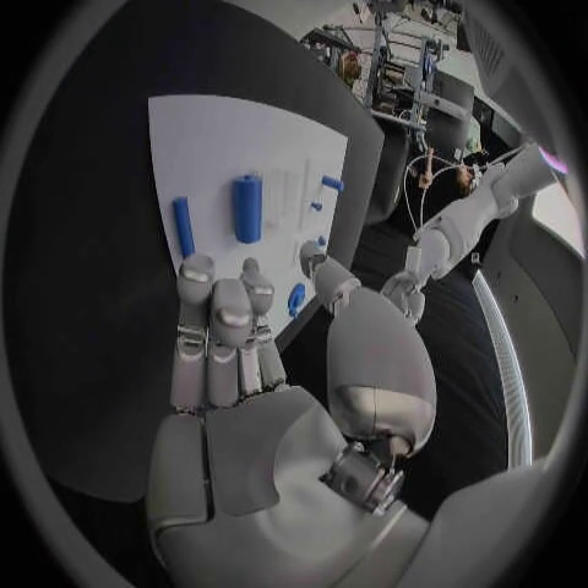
Which is nearer in depth, the spot at pixel (x=388, y=259) or the spot at pixel (x=299, y=148)?
the spot at pixel (x=299, y=148)

Which is nearer in depth, the spot at pixel (x=406, y=230) or the spot at pixel (x=373, y=172)?
the spot at pixel (x=373, y=172)

Which is nearer in depth, the spot at pixel (x=386, y=262) or the spot at pixel (x=376, y=206)?
the spot at pixel (x=376, y=206)

What's the depth to the spot at pixel (x=424, y=331)?
~102.7 cm

